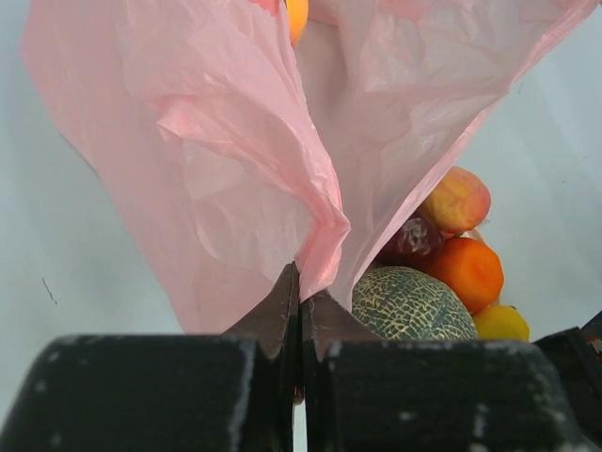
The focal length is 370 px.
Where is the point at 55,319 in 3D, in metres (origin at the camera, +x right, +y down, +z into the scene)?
(-0.205, 0.075, 0.300)

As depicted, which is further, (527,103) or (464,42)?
(527,103)

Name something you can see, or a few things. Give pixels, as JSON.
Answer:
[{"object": "pink bag", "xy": [217, 169]}]

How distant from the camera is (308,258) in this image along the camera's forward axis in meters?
0.122

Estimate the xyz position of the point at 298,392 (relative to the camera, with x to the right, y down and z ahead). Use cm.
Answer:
(-0.2, 4.6, 10.3)

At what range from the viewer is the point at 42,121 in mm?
326

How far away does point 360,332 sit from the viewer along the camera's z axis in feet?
0.271

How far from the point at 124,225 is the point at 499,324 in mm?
358

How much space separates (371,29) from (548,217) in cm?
32.8

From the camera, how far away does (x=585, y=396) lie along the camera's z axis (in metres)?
0.249

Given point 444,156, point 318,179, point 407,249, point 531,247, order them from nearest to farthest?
1. point 318,179
2. point 444,156
3. point 407,249
4. point 531,247

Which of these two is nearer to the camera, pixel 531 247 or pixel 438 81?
pixel 438 81

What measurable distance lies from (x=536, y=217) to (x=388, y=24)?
305 mm

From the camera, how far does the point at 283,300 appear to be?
0.104 m

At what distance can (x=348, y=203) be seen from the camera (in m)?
0.365

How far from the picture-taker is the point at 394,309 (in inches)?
10.38

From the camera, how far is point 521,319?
0.356 m

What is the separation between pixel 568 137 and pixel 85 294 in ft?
2.015
